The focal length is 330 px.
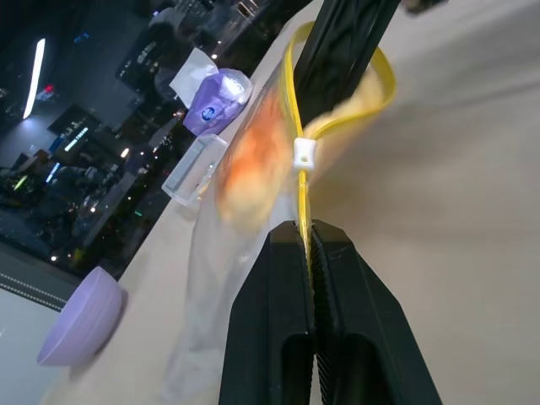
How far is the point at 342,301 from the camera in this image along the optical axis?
0.063m

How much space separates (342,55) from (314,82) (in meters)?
0.014

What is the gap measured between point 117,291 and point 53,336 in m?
0.105

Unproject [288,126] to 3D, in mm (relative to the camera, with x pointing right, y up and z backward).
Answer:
(7, 29, -122)

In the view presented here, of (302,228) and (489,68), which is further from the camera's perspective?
(489,68)

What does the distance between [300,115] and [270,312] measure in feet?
0.298

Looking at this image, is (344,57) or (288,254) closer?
(288,254)

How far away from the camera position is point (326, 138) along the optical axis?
0.124 metres

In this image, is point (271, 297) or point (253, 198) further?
point (253, 198)

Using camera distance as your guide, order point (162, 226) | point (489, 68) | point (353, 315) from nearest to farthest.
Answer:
point (353, 315)
point (489, 68)
point (162, 226)

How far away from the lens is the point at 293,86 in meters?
0.124

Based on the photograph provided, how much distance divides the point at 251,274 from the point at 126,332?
0.382m

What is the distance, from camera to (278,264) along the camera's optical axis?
7.2 centimetres

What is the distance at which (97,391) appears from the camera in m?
0.355

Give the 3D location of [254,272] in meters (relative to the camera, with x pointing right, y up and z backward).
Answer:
(-0.003, -0.015, -0.074)

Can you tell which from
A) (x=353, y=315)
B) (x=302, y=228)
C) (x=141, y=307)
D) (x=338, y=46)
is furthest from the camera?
(x=141, y=307)

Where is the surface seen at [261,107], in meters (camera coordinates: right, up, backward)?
(-0.003, 0.042, -0.146)

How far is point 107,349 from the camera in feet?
1.334

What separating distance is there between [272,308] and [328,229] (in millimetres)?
31

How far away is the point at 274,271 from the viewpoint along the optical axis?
0.070m

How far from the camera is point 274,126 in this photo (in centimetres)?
13.2

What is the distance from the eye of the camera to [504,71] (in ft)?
0.570

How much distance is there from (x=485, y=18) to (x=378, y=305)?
0.761 feet
